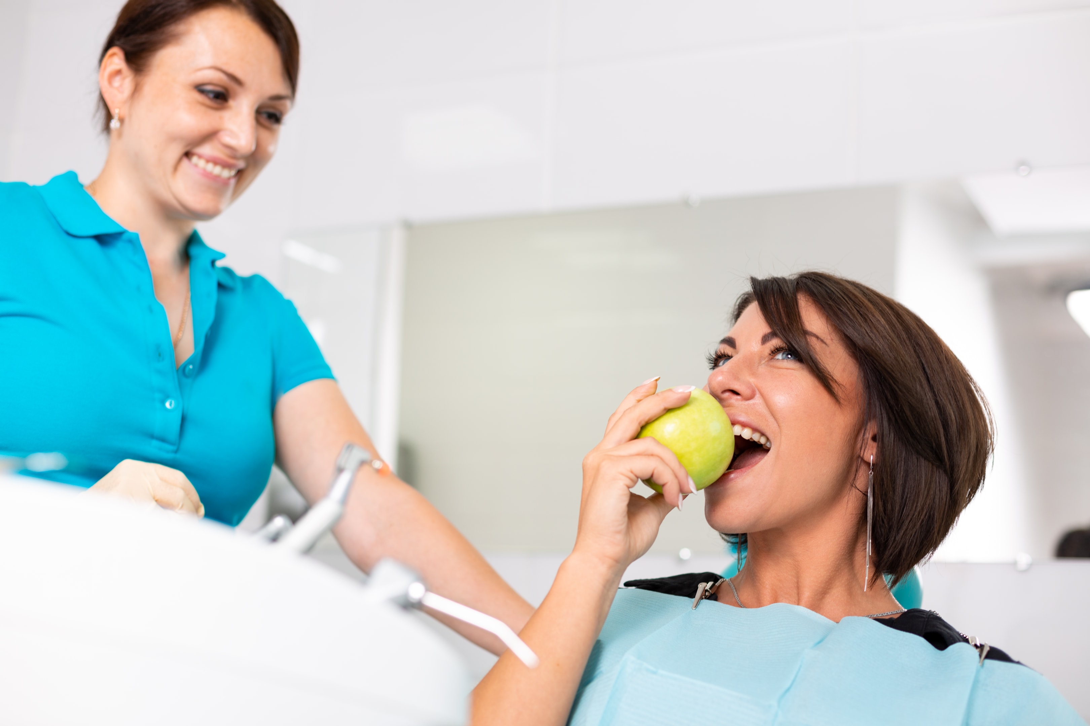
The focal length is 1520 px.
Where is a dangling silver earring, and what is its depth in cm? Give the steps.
Pixel: (869, 520)
Endpoints: (866, 591), (872, 454)
Span in the image = sqrt((872 - 866)^2 + (591 - 454)^2) = 137 px
Actual span ≈ 12.3 cm
Distance from the camera = focal length * actual span / span in the image = 1520 * 12.3 / 137 = 136.5 cm
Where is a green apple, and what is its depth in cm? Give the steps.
Pixel: (695, 438)
Endpoints: (679, 406), (715, 479)
Span in the image = sqrt((715 - 679)^2 + (479 - 406)^2) = 81 px
Actual span ≈ 6.8 cm
Distance from the camera = focal length * actual span / span in the image = 1520 * 6.8 / 81 = 127.6 cm
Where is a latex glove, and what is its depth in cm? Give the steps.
Pixel: (151, 485)
Endpoints: (106, 475), (200, 497)
Span in the image = sqrt((200 - 106)^2 + (497 - 475)^2) = 97 px
Actual span ≈ 7.6 cm
Distance from the camera = focal length * actual span / span in the image = 1520 * 7.6 / 97 = 119.1 cm
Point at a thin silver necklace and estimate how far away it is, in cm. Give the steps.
Pixel: (875, 615)
Endpoints: (731, 591), (906, 611)
Span in the image = sqrt((906 - 731)^2 + (611 - 591)^2) = 176 px
Actual span ≈ 16.0 cm
Distance from the camera = focal length * actual span / span in the image = 1520 * 16.0 / 176 = 138.2 cm
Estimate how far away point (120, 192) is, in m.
1.504
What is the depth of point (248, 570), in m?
0.802
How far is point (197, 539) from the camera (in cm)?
80.2
